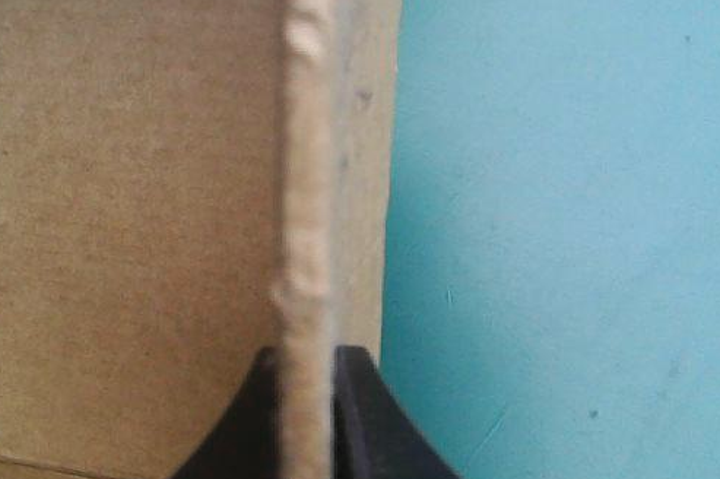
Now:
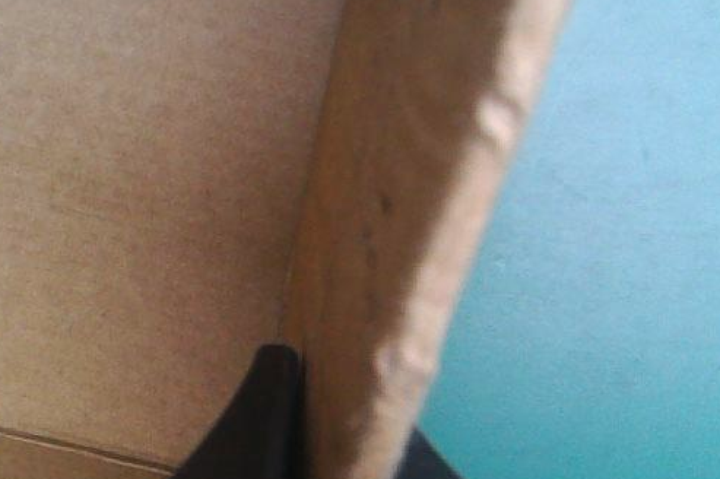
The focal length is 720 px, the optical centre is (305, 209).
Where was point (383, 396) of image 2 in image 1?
moved
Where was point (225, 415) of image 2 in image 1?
on the gripper
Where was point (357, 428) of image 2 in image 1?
on the gripper
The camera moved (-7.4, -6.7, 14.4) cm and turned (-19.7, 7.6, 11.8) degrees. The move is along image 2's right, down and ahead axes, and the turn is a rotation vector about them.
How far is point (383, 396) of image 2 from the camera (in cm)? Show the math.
Match in image 1: it moved, so can't triangulate
Depth ≈ 8.2 cm
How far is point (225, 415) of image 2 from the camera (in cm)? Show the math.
Match in image 1: it moves with the camera, so can't triangulate
Depth ≈ 9.5 cm
